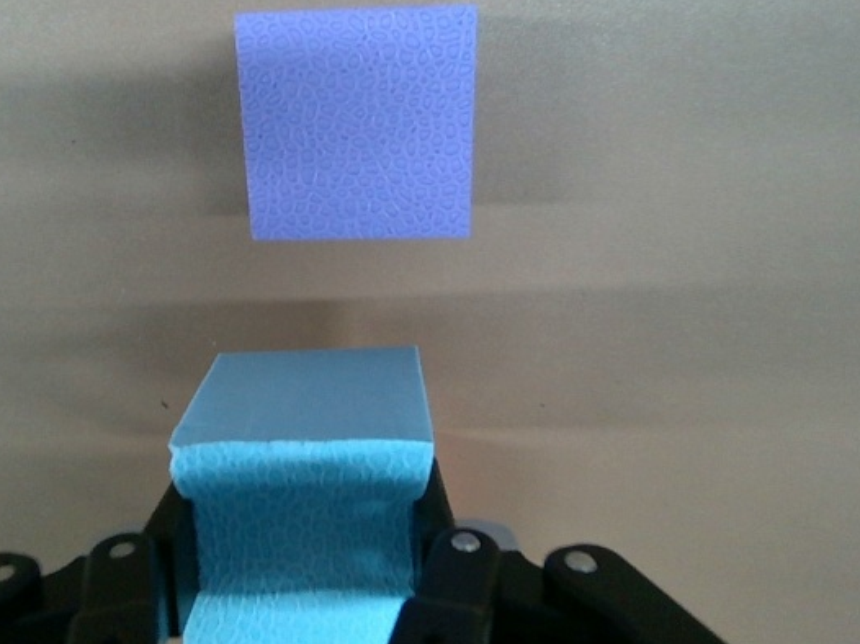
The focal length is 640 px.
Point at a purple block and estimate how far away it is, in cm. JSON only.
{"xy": [357, 95], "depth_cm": 16.3}
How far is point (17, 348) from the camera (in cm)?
26.5
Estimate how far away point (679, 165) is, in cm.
22.2
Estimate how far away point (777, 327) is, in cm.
24.1
